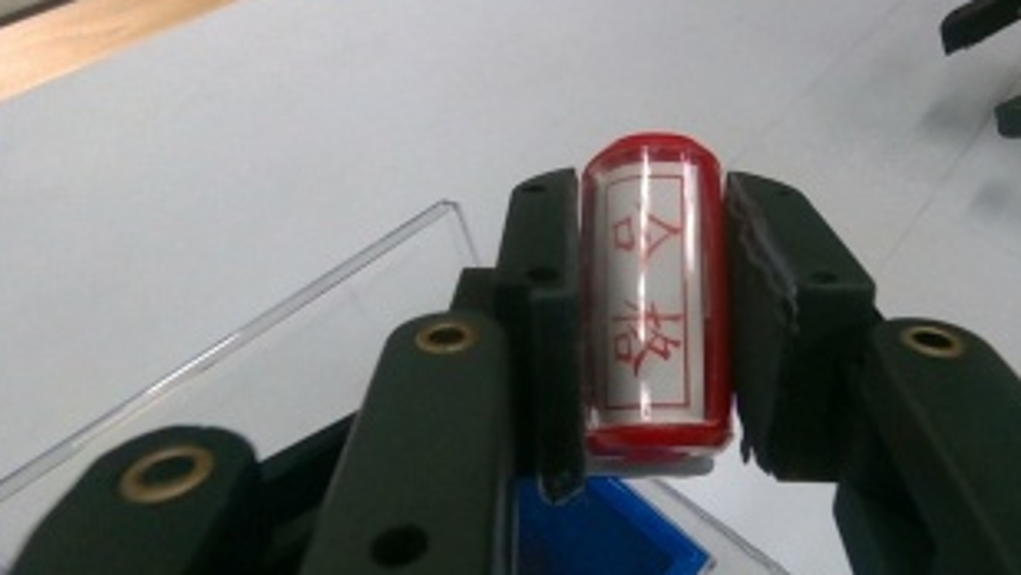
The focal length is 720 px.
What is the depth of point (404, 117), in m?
0.373
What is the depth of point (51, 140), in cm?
34.1
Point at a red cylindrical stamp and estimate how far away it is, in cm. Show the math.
Location: (652, 180)
Opposite edges: (648, 133), (659, 460)
Apparent size = sqrt((659 - 648)^2 + (460 - 133)^2) = 327 px
Physical size ≈ 4.9 cm
Depth = focal length * physical size / apparent size = 720 * 4.9 / 327 = 10.8 cm
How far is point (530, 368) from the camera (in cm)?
8.7
